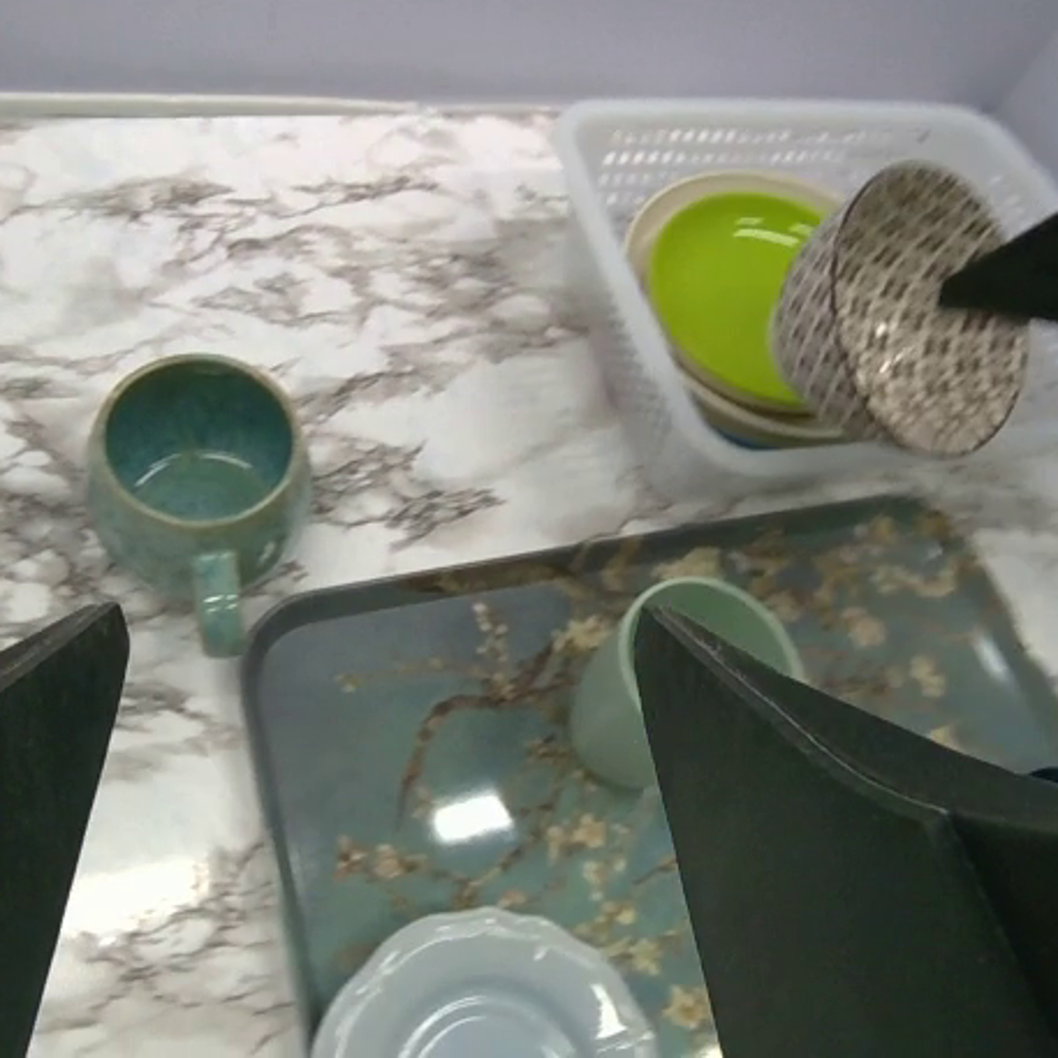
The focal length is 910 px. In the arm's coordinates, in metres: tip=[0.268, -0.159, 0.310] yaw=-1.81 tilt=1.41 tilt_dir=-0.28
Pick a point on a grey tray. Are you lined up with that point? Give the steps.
Grey tray: pixel (424, 785)
Going straight down, the gripper lands at: (278, 883)
Offset right in the image: about 0.066 m
Offset up in the image: about 0.046 m
Image right, in the arm's axes = (cos(yaw), sin(yaw)) = (cos(-1.81), sin(-1.81)) = (-0.237, -0.972)
Image up, in the arm's axes = (-sin(yaw), cos(yaw)) = (0.972, -0.237)
Move = offset right * image right + offset up * image up = 0.066 * (-0.237, -0.972) + 0.046 * (0.972, -0.237) = (0.029, -0.075) m
New position = tip + move = (0.268, -0.159) + (0.029, -0.075) = (0.297, -0.234) m
Length of the move = sqrt(0.029^2 + (-0.075)^2) = 0.080 m
Lined up (within 0.02 m)? 0.080 >= 0.02, so no
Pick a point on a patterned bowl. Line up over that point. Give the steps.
Patterned bowl: pixel (908, 373)
Going straight down, the gripper lands at: (278, 883)
Offset right in the image: about 0.240 m
Offset up in the image: about 0.182 m
Image right, in the arm's axes = (cos(yaw), sin(yaw)) = (cos(-1.81), sin(-1.81)) = (-0.237, -0.972)
Image up, in the arm's axes = (-sin(yaw), cos(yaw)) = (0.972, -0.237)
Move = offset right * image right + offset up * image up = 0.240 * (-0.237, -0.972) + 0.182 * (0.972, -0.237) = (0.120, -0.276) m
New position = tip + move = (0.268, -0.159) + (0.120, -0.276) = (0.388, -0.435) m
Length of the move = sqrt(0.120^2 + (-0.276)^2) = 0.301 m
Lined up to begin with (within 0.02 m)? 0.301 >= 0.02, so no
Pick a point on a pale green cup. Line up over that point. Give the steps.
Pale green cup: pixel (610, 739)
Going straight down, the gripper lands at: (278, 883)
Offset right in the image: about 0.136 m
Offset up in the image: about 0.055 m
Image right, in the arm's axes = (cos(yaw), sin(yaw)) = (cos(-1.81), sin(-1.81)) = (-0.237, -0.972)
Image up, in the arm's axes = (-sin(yaw), cos(yaw)) = (0.972, -0.237)
Move = offset right * image right + offset up * image up = 0.136 * (-0.237, -0.972) + 0.055 * (0.972, -0.237) = (0.021, -0.145) m
New position = tip + move = (0.268, -0.159) + (0.021, -0.145) = (0.289, -0.304) m
Length of the move = sqrt(0.021^2 + (-0.145)^2) = 0.147 m
Lined up to begin with (within 0.02 m)? 0.147 >= 0.02, so no
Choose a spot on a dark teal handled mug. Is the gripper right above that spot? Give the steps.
Dark teal handled mug: pixel (197, 461)
Going straight down, the gripper lands at: (278, 883)
Offset right in the image: about -0.058 m
Offset up in the image: about 0.208 m
Image right, in the arm's axes = (cos(yaw), sin(yaw)) = (cos(-1.81), sin(-1.81)) = (-0.237, -0.972)
Image up, in the arm's axes = (-sin(yaw), cos(yaw)) = (0.972, -0.237)
Move = offset right * image right + offset up * image up = -0.058 * (-0.237, -0.972) + 0.208 * (0.972, -0.237) = (0.216, 0.007) m
New position = tip + move = (0.268, -0.159) + (0.216, 0.007) = (0.484, -0.152) m
Length of the move = sqrt(0.216^2 + 0.007^2) = 0.216 m
Lined up (within 0.02 m)? 0.216 >= 0.02, so no
